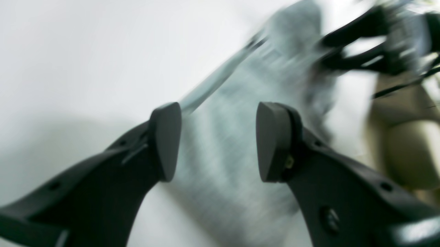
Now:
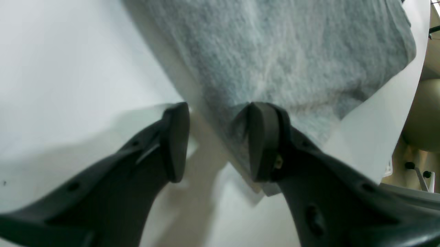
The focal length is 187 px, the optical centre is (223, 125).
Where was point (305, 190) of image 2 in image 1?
on the gripper
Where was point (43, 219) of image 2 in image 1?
on the gripper
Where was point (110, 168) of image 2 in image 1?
on the gripper
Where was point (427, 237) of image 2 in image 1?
on the gripper
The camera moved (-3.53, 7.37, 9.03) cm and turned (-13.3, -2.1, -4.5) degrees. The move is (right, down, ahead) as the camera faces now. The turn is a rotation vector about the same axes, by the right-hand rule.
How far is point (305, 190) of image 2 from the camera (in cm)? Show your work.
Same point in image 1: it moves with the camera, so can't triangulate
Estimated depth ≈ 7.3 cm
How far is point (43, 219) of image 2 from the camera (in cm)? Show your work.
Same point in image 1: it moves with the camera, so can't triangulate
Estimated depth ≈ 4.3 cm
